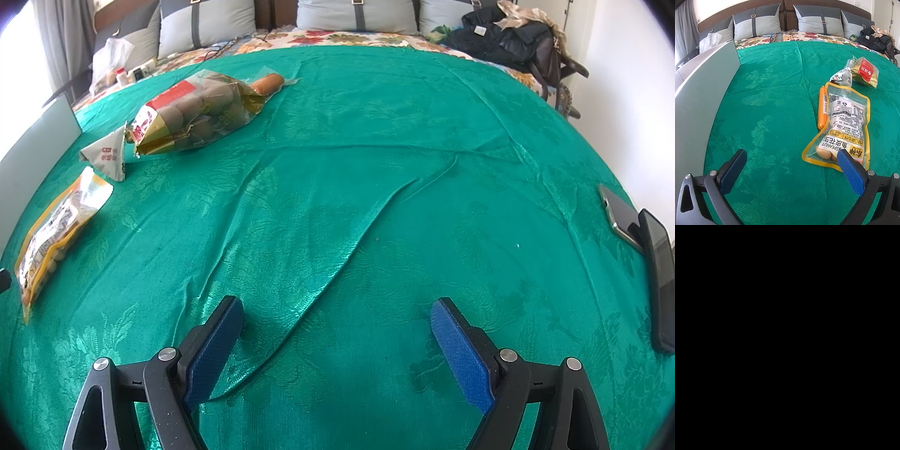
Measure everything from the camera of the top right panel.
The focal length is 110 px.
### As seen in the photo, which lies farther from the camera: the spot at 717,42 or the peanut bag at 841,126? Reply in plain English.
Of the spot at 717,42 and the peanut bag at 841,126, the one farther from the camera is the spot at 717,42.

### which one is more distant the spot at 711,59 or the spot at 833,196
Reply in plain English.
In this photo, of the spot at 711,59 and the spot at 833,196, the more distant one is the spot at 711,59.

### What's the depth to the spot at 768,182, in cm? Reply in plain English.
The spot at 768,182 sits 11.2 cm from the camera.

